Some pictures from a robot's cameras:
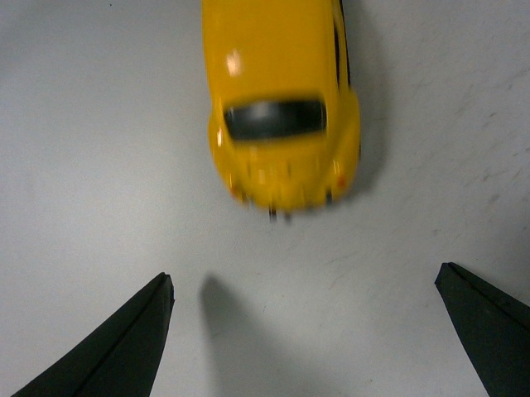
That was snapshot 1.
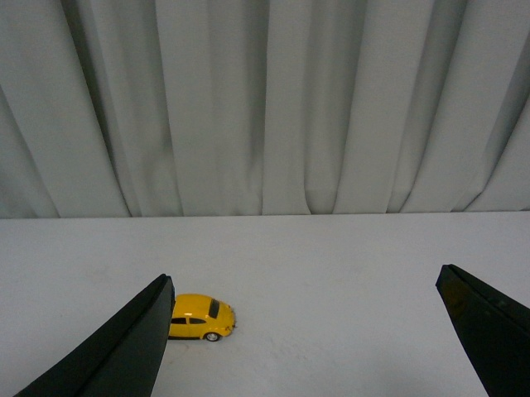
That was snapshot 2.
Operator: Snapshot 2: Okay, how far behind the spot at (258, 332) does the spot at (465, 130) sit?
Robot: Along the viewing axis, the spot at (465, 130) lies beyond the spot at (258, 332) by 10.1 cm.
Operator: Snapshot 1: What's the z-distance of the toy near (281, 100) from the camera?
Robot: The picture puts the toy near (281, 100) at a depth of 8.0 cm.
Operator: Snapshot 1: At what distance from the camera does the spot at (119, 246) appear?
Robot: The spot at (119, 246) has a depth from the camera of 11.8 cm.
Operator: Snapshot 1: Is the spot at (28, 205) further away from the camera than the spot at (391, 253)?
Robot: yes
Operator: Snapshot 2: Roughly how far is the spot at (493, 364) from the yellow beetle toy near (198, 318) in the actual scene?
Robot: Between the spot at (493, 364) and the yellow beetle toy near (198, 318), the distance is 31.2 cm.
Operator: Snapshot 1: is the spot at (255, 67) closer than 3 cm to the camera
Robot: no
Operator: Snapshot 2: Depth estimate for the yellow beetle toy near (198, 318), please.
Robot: From the lens, the yellow beetle toy near (198, 318) is about 35.1 cm away.
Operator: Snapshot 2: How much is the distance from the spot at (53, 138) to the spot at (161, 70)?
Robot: As the crow flies, the spot at (53, 138) to the spot at (161, 70) is 20.4 cm.
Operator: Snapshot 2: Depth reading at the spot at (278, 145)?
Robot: The camera sees the spot at (278, 145) at a depth of 50.6 cm.
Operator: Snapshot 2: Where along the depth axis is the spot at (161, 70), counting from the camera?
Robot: The spot at (161, 70) appears at a camera distance of 45.9 cm.
